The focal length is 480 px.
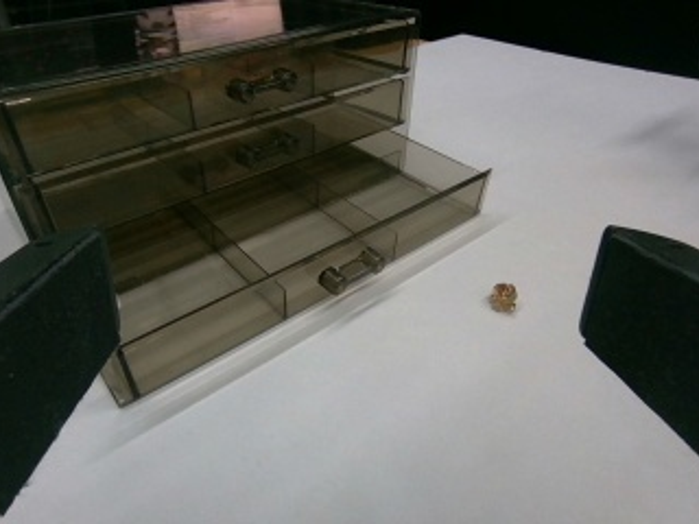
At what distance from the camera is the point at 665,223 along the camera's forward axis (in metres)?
0.301

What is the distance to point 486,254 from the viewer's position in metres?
0.270

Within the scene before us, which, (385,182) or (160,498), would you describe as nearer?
(160,498)

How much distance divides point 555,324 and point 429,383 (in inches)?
2.87

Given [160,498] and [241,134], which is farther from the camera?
[241,134]

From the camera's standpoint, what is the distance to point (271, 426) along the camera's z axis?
0.177 metres

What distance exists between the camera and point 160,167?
0.213 metres

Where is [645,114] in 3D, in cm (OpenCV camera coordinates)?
(26.8, -13.4, 44.9)

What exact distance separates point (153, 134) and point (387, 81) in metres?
0.150

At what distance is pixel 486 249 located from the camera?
0.274m

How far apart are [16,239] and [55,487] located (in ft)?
0.593

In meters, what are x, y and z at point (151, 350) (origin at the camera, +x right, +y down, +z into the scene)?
(-0.075, 0.034, 0.175)

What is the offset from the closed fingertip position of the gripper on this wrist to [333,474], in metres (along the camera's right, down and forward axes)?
(-0.007, 0.071, 0.051)

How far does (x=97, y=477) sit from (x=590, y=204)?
31.3 centimetres

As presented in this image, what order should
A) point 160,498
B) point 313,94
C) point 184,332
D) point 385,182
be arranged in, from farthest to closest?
1. point 385,182
2. point 313,94
3. point 184,332
4. point 160,498

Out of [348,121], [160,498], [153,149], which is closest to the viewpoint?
[160,498]

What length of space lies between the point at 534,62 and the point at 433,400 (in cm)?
53.7

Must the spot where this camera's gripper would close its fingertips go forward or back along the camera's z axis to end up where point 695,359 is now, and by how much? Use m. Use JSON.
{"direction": "back", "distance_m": 0.041}

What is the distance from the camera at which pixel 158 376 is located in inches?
7.24

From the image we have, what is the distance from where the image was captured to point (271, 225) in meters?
0.282

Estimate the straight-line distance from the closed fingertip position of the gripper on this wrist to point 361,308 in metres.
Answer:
0.122

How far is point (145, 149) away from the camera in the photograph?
0.204 m

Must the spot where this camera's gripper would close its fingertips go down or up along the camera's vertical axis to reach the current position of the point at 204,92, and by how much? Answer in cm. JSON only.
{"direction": "up", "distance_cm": 7.9}

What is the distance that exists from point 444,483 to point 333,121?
0.647 feet

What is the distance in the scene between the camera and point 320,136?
0.900ft

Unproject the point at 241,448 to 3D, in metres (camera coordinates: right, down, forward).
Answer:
(-0.039, 0.068, 0.169)

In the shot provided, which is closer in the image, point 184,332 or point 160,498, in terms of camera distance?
point 160,498
